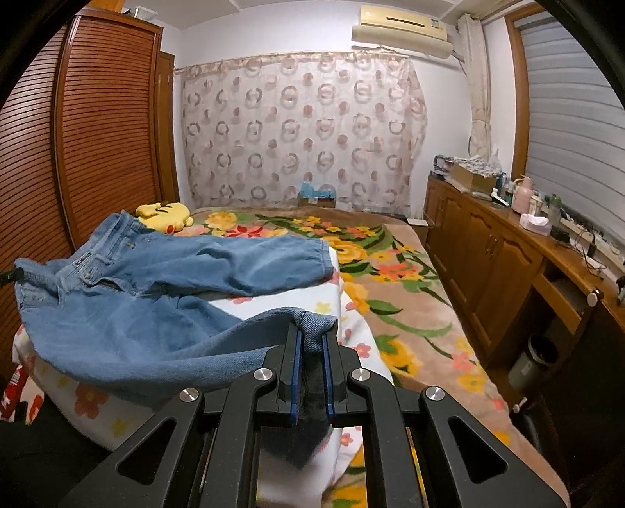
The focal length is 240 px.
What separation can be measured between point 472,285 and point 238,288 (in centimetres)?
140.8

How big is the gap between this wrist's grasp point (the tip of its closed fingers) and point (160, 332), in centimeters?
23.4

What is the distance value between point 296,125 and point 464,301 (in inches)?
73.58

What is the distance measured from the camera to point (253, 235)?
1213 millimetres

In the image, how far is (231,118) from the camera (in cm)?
178.0

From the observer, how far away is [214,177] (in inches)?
82.17

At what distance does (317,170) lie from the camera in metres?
2.006

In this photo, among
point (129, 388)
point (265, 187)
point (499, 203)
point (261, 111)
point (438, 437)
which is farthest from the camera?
point (265, 187)

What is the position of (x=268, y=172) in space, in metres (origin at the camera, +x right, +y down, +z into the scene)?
(-0.367, -0.877, 2.039)

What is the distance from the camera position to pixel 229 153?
195.7cm

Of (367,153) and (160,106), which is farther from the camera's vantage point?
(367,153)

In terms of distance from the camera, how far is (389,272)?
91.2cm

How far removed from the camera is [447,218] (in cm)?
159.8

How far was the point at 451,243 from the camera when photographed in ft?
5.084

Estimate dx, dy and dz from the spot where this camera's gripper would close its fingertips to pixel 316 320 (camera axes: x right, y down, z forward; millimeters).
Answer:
(2, -14, -20)

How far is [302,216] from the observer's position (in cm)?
141.0

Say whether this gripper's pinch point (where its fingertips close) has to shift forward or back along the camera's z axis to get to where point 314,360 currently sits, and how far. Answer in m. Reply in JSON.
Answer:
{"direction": "back", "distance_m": 0.024}

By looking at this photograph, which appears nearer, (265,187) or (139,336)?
(139,336)

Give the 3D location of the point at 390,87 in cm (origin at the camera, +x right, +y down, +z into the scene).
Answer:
(67.1, -152.1, 151.6)

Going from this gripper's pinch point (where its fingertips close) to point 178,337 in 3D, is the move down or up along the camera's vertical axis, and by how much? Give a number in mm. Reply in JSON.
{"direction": "down", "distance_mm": 44}

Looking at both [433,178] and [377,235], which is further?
[433,178]

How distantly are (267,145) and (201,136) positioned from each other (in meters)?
0.673

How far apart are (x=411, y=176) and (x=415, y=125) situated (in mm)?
465

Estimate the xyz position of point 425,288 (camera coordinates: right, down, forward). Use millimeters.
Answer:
(421, 64, 816)

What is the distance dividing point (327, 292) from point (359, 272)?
556 mm

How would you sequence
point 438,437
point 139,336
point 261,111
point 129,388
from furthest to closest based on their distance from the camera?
point 261,111 → point 139,336 → point 129,388 → point 438,437

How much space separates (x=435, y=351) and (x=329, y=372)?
597 mm
